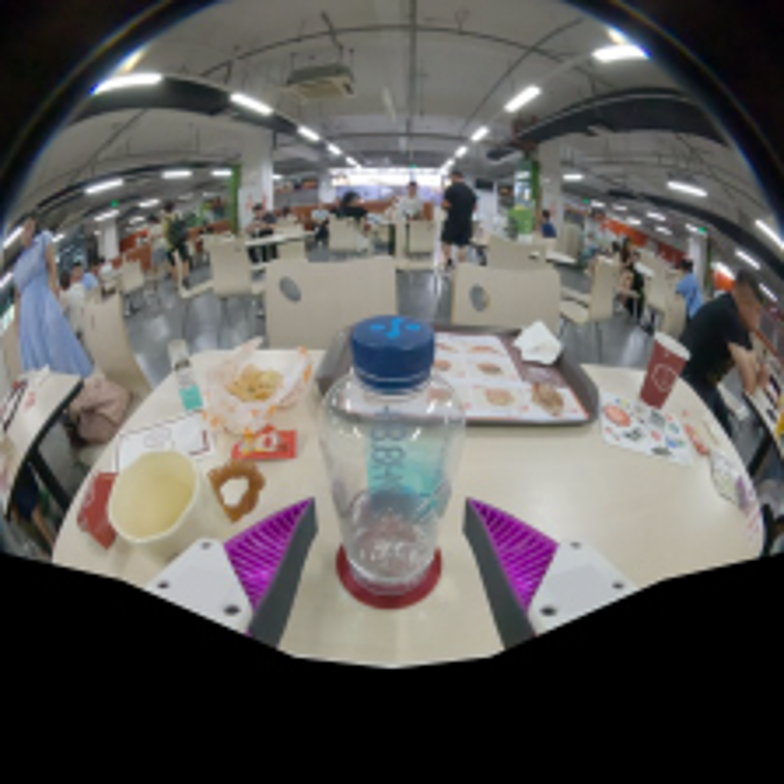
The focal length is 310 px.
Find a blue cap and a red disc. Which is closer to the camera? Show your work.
Blue cap: at (390, 351), depth ≈ 9.5 cm
Red disc: at (421, 589), depth ≈ 20.9 cm
Compare the depths: 9.5 < 20.9
Answer: blue cap
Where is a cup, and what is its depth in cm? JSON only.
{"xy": [162, 502], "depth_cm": 19.2}
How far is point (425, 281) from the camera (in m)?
3.94
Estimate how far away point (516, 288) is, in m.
0.70
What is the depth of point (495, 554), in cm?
9.5
